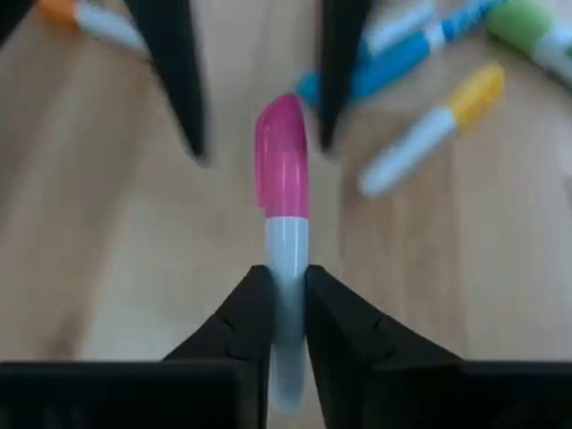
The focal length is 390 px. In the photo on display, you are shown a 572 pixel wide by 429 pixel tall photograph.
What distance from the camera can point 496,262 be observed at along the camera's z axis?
149 mm

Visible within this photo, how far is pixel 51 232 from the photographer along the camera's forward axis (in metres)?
0.146

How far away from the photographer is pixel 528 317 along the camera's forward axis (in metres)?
0.141

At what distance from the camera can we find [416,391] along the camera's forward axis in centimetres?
4.9

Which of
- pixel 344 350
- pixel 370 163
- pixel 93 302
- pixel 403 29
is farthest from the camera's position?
pixel 403 29

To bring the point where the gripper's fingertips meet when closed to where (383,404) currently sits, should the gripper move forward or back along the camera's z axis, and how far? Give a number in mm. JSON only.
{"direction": "back", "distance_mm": 52}

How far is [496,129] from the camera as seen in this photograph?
0.176 metres

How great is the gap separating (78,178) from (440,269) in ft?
0.491

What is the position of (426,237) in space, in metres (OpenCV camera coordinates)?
(0.053, 0.009, 0.152)

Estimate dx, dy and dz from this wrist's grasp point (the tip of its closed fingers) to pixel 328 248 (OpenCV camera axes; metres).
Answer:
(0.015, -0.007, 0.039)

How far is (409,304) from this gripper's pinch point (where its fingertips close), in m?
0.054

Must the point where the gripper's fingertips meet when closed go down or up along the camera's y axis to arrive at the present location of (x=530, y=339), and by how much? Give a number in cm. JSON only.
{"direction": "down", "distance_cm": 2.3}

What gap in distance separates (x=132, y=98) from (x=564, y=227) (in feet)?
0.621

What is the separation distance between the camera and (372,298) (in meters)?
0.142

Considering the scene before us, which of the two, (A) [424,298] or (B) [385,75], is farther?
(B) [385,75]

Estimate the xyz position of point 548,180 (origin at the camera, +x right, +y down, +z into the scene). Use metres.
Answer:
(0.107, -0.014, 0.166)

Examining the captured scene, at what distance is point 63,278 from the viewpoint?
139 millimetres

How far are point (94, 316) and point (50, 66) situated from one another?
0.130 meters

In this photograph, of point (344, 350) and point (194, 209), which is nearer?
point (344, 350)

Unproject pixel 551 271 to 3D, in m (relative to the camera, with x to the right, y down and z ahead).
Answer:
(0.097, 0.021, 0.149)

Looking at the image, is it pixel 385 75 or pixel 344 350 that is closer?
pixel 344 350

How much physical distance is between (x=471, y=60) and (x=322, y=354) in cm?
17.0

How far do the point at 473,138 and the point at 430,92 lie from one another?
29 millimetres

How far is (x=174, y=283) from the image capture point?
0.460ft

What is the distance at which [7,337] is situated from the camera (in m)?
0.128

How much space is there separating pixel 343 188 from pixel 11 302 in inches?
5.30

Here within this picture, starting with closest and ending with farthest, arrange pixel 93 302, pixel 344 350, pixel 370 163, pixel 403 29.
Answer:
pixel 344 350, pixel 93 302, pixel 370 163, pixel 403 29
